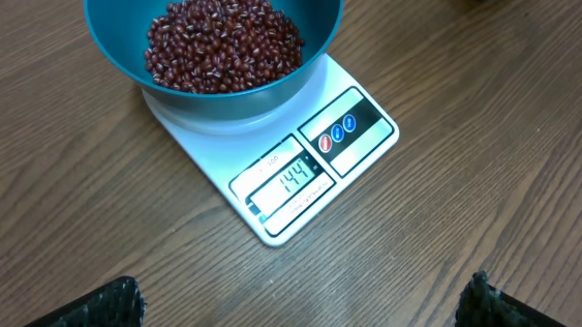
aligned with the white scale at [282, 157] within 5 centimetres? Yes
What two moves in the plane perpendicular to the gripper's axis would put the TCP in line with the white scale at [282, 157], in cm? 1.9 centimetres left, then 3.2 centimetres down.
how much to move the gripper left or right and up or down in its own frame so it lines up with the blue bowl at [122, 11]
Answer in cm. 13.5 centimetres left, then 7.4 centimetres up.
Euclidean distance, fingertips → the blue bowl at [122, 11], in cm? approx 25.2 centimetres
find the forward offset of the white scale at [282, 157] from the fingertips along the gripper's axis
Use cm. 18.0 centimetres.
